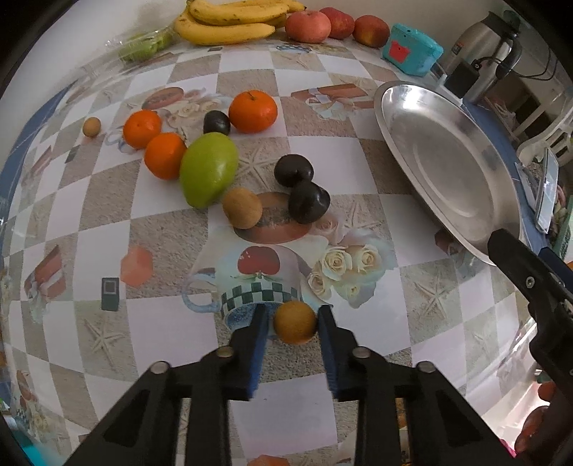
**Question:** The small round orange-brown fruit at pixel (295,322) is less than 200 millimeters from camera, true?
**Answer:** yes

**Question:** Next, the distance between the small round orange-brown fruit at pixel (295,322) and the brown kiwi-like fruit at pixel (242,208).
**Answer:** 72 millimeters

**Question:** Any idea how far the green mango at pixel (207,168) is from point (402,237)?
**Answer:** 150 millimeters

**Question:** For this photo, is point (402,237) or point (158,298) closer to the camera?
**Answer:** point (158,298)

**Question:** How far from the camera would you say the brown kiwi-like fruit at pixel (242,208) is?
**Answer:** 127 millimeters

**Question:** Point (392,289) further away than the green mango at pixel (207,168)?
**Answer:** yes

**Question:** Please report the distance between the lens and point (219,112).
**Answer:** 146 millimeters

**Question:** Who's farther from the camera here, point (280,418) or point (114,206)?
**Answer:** point (114,206)

